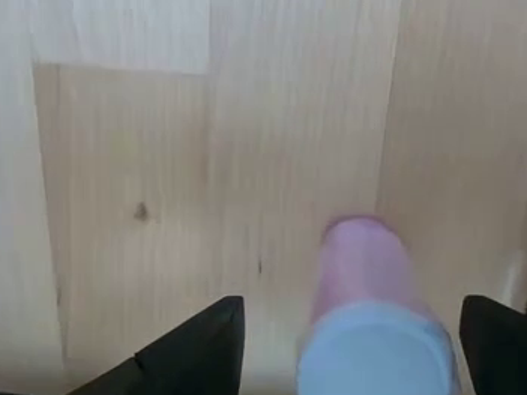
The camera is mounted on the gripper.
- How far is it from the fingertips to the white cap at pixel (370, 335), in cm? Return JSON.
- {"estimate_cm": 3.0}
